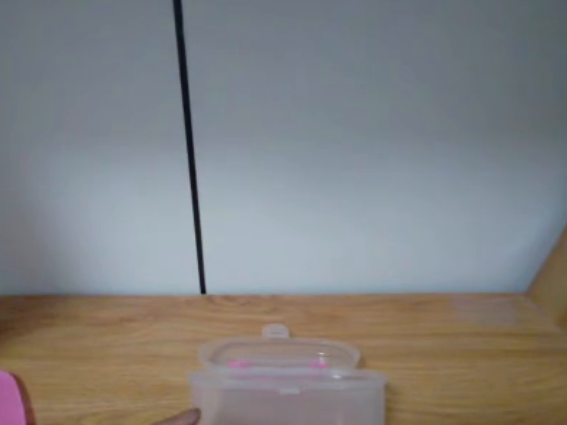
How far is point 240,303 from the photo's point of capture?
17.58 inches

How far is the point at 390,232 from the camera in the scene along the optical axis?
1.506 ft

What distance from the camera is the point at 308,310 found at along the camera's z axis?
1.434 ft

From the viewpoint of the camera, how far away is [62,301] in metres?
0.435

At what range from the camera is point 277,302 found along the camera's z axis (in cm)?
44.9

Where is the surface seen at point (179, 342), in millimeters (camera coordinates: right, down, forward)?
(-92, 153, 376)

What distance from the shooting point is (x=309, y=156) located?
0.428 meters

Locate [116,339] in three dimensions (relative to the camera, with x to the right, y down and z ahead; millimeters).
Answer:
(-151, 152, 377)

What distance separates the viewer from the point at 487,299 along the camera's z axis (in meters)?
0.469

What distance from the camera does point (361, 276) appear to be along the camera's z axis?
47.1 cm

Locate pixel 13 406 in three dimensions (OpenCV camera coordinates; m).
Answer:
(-0.196, 0.186, 0.281)

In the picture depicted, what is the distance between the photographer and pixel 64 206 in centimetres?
42.0
